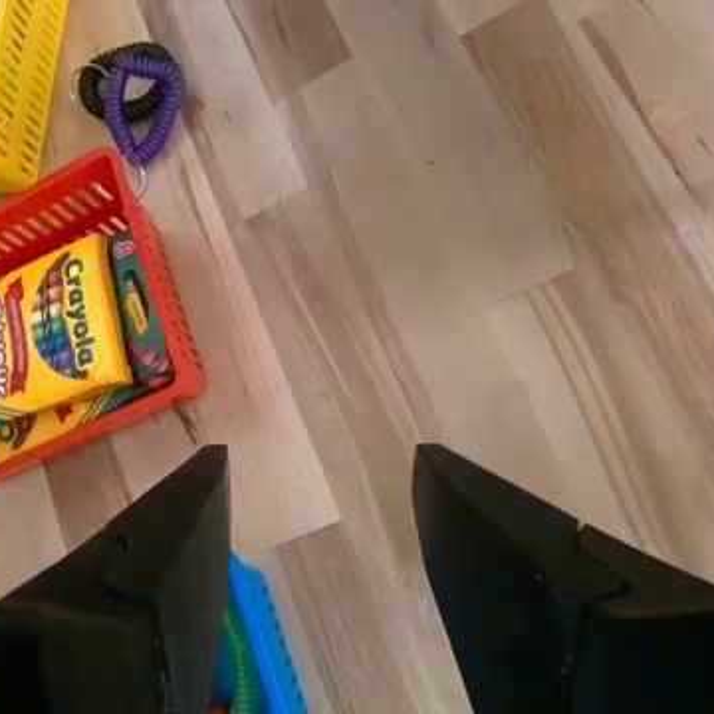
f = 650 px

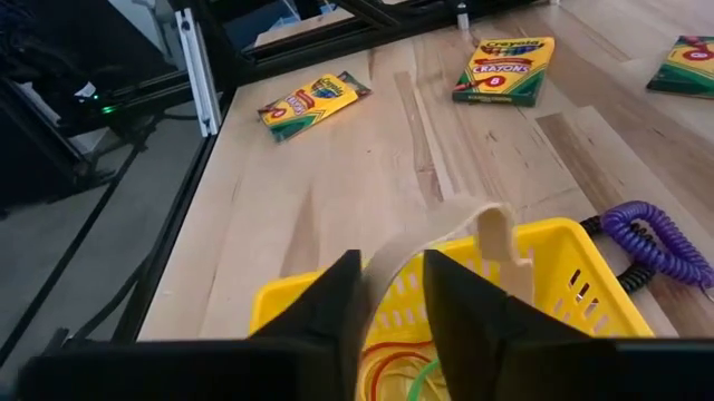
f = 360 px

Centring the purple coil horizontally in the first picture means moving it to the right.
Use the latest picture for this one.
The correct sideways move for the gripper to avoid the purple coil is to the left.
